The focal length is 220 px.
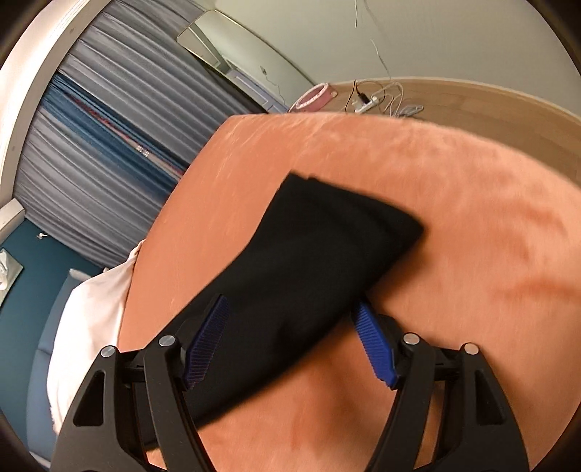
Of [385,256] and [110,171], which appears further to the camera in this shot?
[110,171]

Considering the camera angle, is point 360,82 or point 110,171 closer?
point 360,82

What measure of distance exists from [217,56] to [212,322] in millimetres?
2672

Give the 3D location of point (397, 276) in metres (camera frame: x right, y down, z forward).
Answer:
(0.053, 0.019, 0.098)

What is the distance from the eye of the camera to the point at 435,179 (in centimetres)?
10.4

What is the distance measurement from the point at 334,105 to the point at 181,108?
1232mm

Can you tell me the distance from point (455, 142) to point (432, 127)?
0.026 meters

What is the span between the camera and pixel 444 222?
3.56 inches

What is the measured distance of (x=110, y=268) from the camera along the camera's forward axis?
1949 mm

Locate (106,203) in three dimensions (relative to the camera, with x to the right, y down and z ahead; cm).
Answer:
(-177.9, -33.9, 163.8)

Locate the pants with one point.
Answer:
[312, 283]

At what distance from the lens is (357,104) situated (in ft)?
3.752

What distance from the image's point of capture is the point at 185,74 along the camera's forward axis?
133.1cm

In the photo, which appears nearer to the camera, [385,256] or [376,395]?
[376,395]

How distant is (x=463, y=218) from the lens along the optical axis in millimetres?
83

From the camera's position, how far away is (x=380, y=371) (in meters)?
0.066

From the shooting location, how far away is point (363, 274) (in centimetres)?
10.4

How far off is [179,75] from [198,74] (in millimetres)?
169
